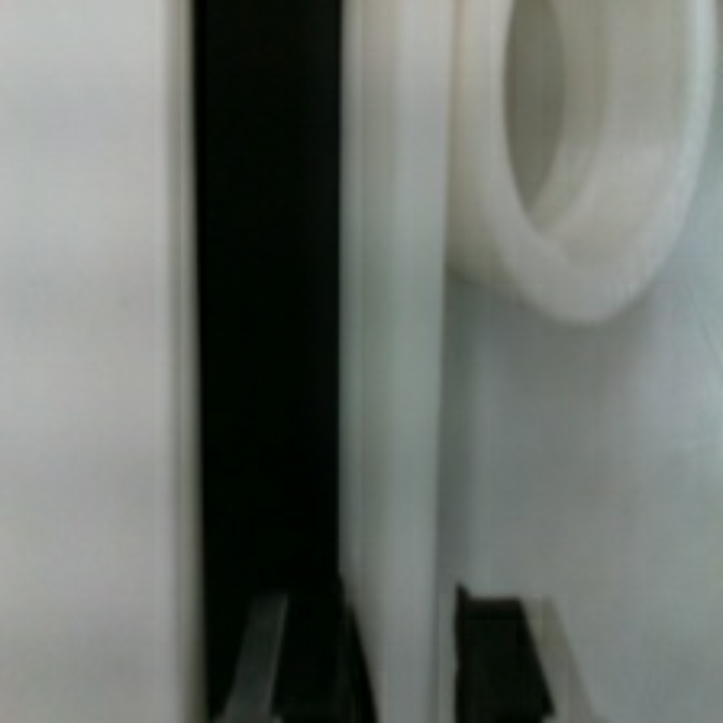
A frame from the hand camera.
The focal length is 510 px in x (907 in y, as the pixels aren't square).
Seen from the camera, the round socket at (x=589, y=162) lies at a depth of 9.1 cm.
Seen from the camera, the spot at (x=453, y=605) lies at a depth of 10.2 cm.
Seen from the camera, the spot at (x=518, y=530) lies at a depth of 10.0 cm.
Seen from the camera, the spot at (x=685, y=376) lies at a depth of 10.5 cm.
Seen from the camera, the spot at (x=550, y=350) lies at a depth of 9.7 cm.
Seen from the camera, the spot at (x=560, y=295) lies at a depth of 7.6 cm.
